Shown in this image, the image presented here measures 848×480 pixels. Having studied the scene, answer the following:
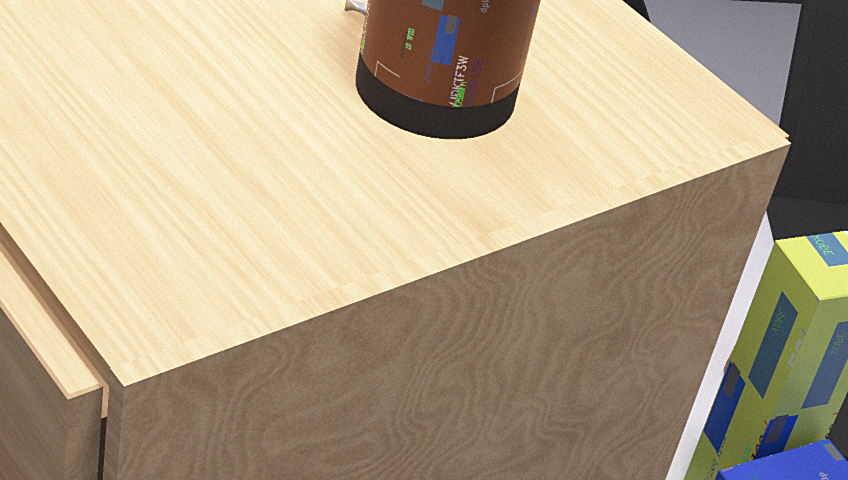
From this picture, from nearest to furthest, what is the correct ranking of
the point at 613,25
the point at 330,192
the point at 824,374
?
1. the point at 330,192
2. the point at 613,25
3. the point at 824,374

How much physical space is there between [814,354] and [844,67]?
361mm

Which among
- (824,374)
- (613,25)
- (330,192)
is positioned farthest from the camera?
(824,374)

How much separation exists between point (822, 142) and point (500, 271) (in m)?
0.626

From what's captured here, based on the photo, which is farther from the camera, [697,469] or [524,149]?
[697,469]

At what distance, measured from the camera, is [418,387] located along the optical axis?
2.049ft

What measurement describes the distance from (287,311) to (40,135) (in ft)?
0.382

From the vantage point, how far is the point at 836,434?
1.022 meters

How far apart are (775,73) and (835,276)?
1.965 metres

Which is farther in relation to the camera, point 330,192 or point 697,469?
point 697,469

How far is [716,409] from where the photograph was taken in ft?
3.076

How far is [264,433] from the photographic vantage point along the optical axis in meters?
0.584

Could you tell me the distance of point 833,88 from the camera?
46.24 inches

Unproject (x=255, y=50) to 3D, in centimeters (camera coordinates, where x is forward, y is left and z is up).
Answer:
(66.8, 6.4, 7.2)

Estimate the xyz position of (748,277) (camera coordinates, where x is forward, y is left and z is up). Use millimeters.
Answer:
(1138, -209, -24)

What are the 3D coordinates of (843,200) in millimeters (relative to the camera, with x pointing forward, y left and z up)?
(1193, -283, 27)

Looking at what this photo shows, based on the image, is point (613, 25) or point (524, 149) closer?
point (524, 149)

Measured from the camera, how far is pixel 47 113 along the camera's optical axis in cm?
61.8

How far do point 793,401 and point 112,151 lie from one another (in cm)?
41.9

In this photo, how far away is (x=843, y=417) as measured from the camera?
1.034m

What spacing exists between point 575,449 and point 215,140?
0.692 feet

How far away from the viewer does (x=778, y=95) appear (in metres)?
2.718

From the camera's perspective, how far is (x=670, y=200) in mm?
650
